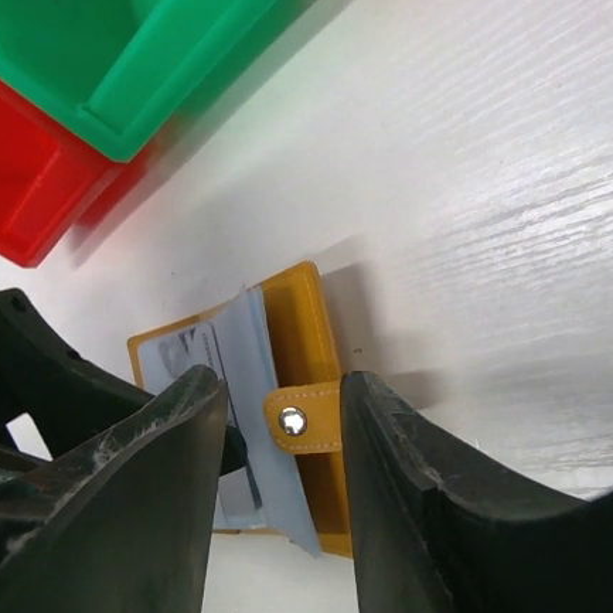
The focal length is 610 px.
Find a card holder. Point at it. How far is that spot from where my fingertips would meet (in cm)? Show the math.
Where the fingertips would meet: at (280, 386), depth ≈ 14.9 cm
Card holder: at (306, 399), depth ≈ 19.5 cm
Forward = object depth - fingertip depth = 19.5 - 14.9 = 4.6 cm
Right of the fingertips ≈ 0.7 cm
Down from the fingertips ≈ 1.0 cm
Total distance = √(forward² + right² + down²) = √(4.6² + 0.7² + 1.0²) = 4.8 cm
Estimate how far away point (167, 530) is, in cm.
8.8
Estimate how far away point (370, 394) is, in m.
0.123
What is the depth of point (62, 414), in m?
0.241
